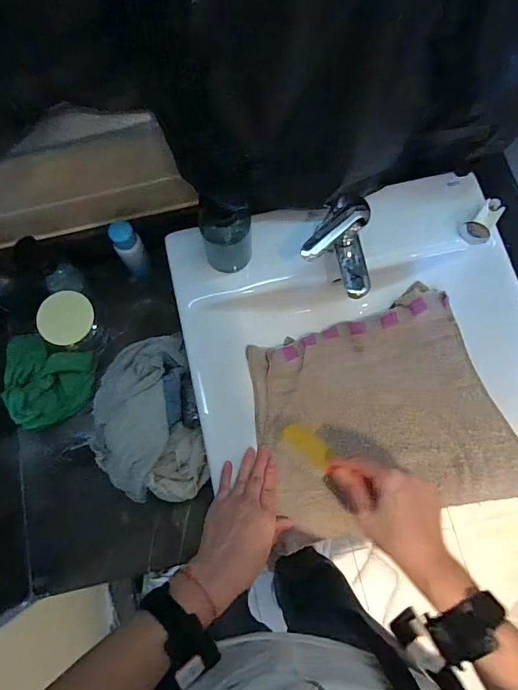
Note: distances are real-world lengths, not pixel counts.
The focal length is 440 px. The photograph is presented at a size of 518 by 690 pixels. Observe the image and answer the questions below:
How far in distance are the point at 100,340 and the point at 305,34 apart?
0.522 m

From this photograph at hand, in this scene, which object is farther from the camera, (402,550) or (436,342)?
(436,342)

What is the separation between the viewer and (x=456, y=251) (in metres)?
0.645

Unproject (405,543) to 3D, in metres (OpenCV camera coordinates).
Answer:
(0.135, 0.184, 0.419)

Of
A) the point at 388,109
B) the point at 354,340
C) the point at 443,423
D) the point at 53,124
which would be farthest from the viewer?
the point at 354,340

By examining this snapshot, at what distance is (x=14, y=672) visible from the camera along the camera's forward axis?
0.488m

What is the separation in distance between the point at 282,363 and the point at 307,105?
1.127 feet

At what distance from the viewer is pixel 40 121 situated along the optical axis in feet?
1.274

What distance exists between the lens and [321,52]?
390 millimetres

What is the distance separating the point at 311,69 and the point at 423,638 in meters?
0.517

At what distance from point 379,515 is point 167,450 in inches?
12.31

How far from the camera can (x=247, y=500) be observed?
0.499 meters

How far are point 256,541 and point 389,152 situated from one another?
474 mm

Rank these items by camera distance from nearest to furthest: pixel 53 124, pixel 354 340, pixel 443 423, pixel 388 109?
pixel 53 124, pixel 388 109, pixel 443 423, pixel 354 340

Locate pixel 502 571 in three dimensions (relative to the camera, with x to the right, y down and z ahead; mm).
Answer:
(700, 652, 1323)

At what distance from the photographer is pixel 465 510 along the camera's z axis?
1.356 m

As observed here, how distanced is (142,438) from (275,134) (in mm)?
429

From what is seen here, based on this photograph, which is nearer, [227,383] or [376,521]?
[376,521]

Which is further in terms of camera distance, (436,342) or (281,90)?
(436,342)

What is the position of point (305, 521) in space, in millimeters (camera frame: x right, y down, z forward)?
(56, 215, 543)

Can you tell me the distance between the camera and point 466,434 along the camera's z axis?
59.6 centimetres

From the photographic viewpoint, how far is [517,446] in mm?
572

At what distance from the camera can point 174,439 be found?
0.644m
